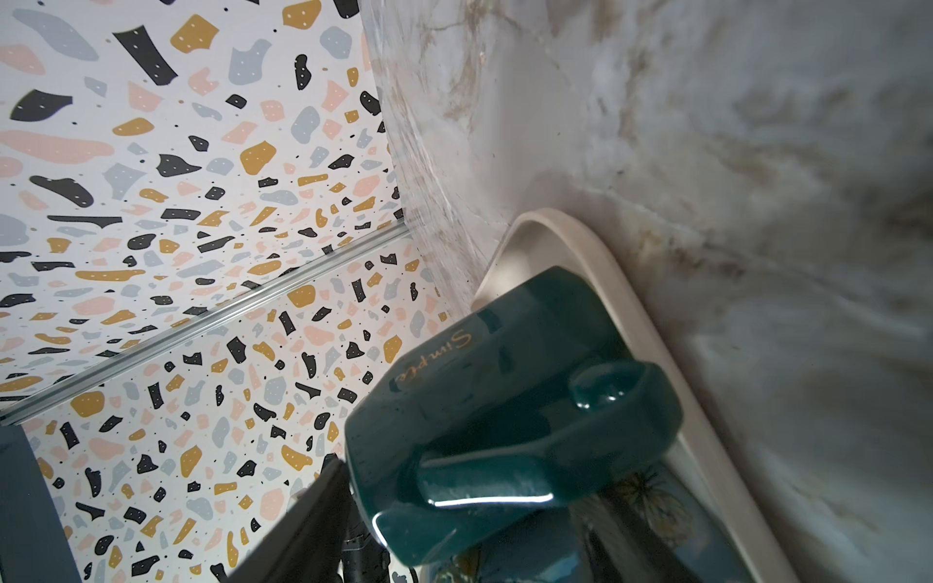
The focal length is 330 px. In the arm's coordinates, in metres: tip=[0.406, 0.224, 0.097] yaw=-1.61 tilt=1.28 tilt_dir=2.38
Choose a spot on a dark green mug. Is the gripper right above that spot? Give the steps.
Dark green mug: pixel (520, 411)
Spot straight below the gripper: (456, 474)
Error right in the image ~ -0.006 m (as if seen from straight overhead; perspective puts the point's pixel right of the landing spot)
Error up in the image ~ -0.006 m (as if seen from straight overhead; perspective puts the point's pixel above the landing spot)
Image right, in the arm's axes = (cos(yaw), sin(yaw)) = (cos(-1.61), sin(-1.61)) = (-0.039, -0.999)
Image up, in the arm's axes = (-sin(yaw), cos(yaw)) = (0.999, -0.039)
Move = error right * image right + error up * image up = -0.006 * (-0.039, -0.999) + (-0.006) * (0.999, -0.039) = (-0.006, 0.006) m
Target = tip + move = (0.406, 0.224) + (-0.006, 0.006) = (0.400, 0.230) m
Distance to move = sqrt((-0.006)**2 + 0.006**2) = 0.008 m
Lined up (within 0.02 m)? 0.008 < 0.02, so yes
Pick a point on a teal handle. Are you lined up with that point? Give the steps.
Teal handle: pixel (617, 434)
Spot straight below the gripper: (456, 474)
Error right in the image ~ 0.005 m
Error up in the image ~ 0.019 m
Image right, in the arm's axes = (cos(yaw), sin(yaw)) = (cos(-1.61), sin(-1.61)) = (-0.039, -0.999)
Image up, in the arm's axes = (-sin(yaw), cos(yaw)) = (0.999, -0.039)
Move = error right * image right + error up * image up = 0.005 * (-0.039, -0.999) + 0.019 * (0.999, -0.039) = (0.019, -0.006) m
Target = tip + move = (0.406, 0.224) + (0.019, -0.006) = (0.425, 0.218) m
Distance to move = sqrt(0.019**2 + (-0.006)**2) = 0.01992 m
Lined up (within 0.02 m)? 0.01992 < 0.02, so yes
